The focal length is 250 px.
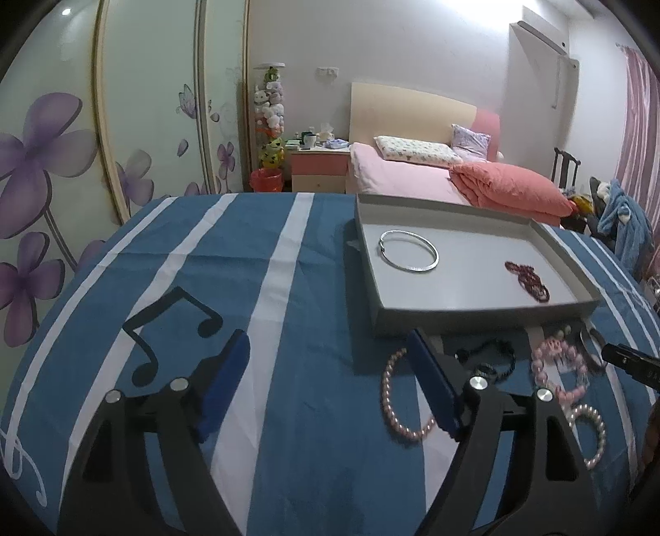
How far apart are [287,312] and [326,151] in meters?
1.816

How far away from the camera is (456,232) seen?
1.087 feet

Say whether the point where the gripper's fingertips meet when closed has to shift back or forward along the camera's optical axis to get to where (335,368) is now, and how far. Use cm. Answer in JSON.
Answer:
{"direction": "forward", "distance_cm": 4.1}

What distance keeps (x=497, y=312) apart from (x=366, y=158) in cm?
170.2

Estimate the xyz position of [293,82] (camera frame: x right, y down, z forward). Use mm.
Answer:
(-296, -1569, 1692)

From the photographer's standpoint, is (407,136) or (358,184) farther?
(407,136)

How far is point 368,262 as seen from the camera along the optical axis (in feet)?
0.697

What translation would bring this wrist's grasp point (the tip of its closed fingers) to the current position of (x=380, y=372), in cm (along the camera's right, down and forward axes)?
(3.7, 4.0, 3.9)

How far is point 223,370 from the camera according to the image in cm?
8.0

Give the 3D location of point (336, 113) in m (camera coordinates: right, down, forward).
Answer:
(0.062, -1.330, 1.878)

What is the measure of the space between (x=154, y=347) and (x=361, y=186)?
136.8 centimetres

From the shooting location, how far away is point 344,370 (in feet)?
0.557

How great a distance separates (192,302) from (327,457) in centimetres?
17.4

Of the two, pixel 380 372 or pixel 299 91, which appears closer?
pixel 380 372

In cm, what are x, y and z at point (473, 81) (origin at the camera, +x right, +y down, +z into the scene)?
(134.7, -175.2, 157.5)

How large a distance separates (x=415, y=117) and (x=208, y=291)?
225.1 cm

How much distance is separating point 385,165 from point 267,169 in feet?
3.140

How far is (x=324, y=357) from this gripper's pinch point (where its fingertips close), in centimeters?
5.6

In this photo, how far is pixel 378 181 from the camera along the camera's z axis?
1330mm

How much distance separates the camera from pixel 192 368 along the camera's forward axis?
16.0 cm

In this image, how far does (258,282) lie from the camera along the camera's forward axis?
0.237 m

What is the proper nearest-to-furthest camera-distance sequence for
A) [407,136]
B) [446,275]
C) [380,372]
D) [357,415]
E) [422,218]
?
[357,415]
[380,372]
[446,275]
[422,218]
[407,136]

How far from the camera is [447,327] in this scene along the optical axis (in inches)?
7.22

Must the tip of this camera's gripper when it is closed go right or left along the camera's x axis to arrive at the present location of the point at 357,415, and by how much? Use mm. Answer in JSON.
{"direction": "right", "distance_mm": 19}

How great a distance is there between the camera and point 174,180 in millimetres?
999

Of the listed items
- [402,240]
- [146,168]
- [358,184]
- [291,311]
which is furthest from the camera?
[358,184]
